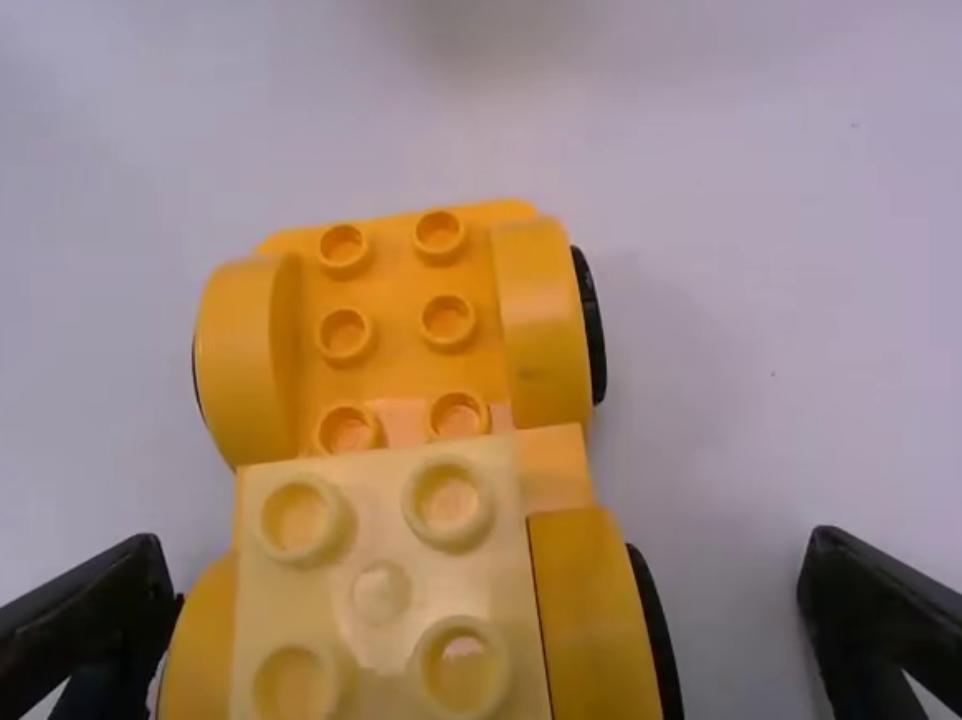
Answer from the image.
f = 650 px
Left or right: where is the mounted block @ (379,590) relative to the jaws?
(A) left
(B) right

A

